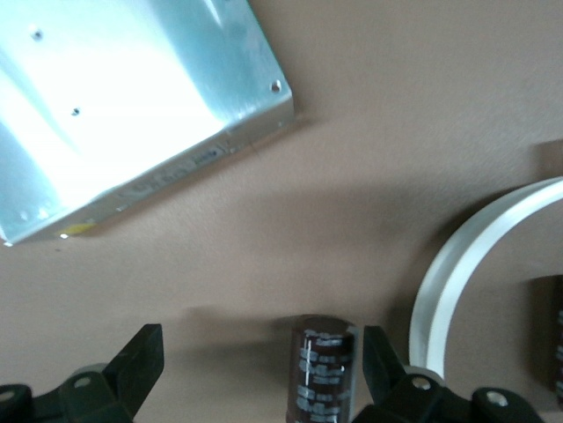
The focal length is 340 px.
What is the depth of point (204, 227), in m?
0.171
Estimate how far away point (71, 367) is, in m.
0.176
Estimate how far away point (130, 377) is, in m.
0.120
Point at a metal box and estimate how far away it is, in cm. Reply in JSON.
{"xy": [126, 94], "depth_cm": 13.1}
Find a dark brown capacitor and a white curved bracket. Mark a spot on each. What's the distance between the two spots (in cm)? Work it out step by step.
Dark brown capacitor: at (323, 339), depth ≈ 13.7 cm
White curved bracket: at (460, 256), depth ≈ 14.3 cm
Gap in the image plane ≈ 6.7 cm
Depth gap = 14.3 - 13.7 = 0.6 cm
Distance = √(gap in the image plane² + depth gap²) = √(6.7² + 0.6²) = 6.7 cm
